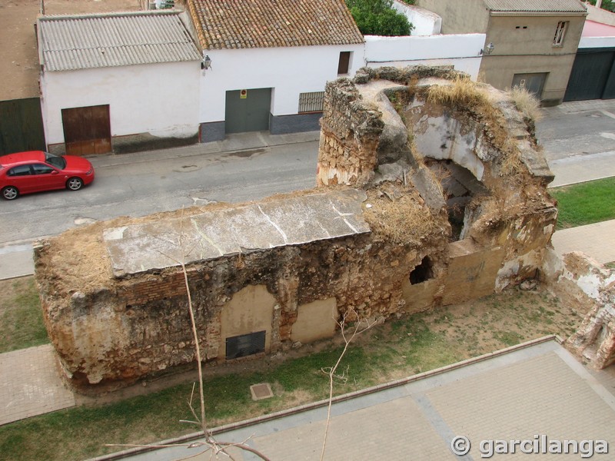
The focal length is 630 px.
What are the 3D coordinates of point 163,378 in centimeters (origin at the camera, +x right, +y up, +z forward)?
(-270, -277, 1173)

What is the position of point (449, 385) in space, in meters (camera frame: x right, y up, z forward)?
(2.74, -3.00, 12.11)

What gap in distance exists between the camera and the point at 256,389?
38.5ft

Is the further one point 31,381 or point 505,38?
point 505,38

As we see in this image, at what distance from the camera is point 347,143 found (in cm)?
1405

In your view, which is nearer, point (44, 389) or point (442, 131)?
point (44, 389)

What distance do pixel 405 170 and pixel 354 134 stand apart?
4.48 feet

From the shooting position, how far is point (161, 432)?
1073cm

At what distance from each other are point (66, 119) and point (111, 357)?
11.4 meters

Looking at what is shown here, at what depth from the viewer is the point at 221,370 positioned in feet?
39.6

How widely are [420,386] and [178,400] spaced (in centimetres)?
456

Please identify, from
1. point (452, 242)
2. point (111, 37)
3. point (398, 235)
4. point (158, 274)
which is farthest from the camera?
point (111, 37)

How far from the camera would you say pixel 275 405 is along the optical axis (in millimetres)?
11445

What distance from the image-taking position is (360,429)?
36.2ft

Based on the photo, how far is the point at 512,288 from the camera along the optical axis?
1493cm

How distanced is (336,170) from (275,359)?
16.0 ft

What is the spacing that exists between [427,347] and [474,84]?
7072 mm

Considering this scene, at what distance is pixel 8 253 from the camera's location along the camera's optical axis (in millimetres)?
15594

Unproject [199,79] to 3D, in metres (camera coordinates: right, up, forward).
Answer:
(-3.61, 5.05, 20.95)

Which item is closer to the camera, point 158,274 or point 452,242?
point 158,274

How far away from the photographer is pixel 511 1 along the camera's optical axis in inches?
971

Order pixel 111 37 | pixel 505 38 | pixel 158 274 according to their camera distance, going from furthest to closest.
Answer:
pixel 505 38, pixel 111 37, pixel 158 274

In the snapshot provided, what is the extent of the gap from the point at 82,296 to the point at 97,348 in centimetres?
111
